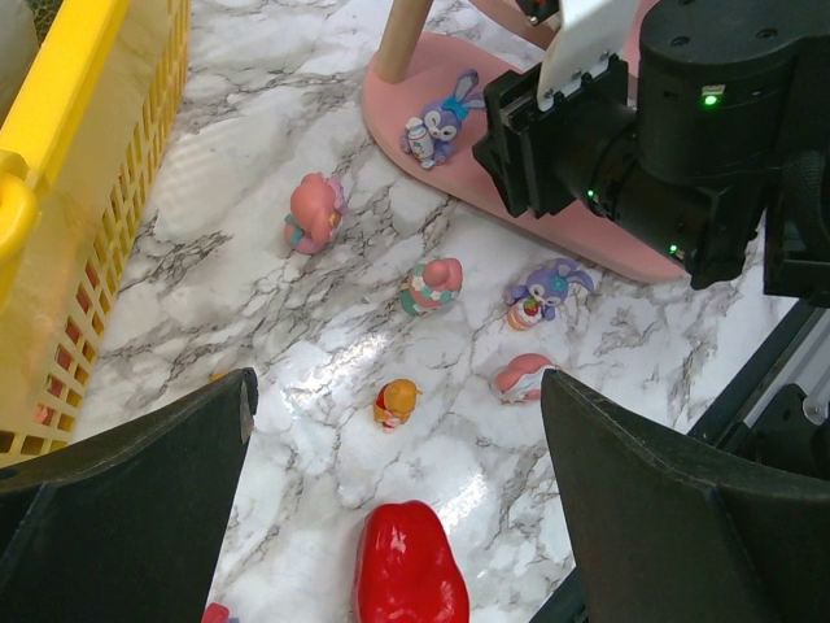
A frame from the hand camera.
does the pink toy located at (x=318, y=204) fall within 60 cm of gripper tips yes
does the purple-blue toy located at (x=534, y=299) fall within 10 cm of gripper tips no
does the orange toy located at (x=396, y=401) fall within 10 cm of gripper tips no
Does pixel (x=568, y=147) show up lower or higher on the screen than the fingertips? higher
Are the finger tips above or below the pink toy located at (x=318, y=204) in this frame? below
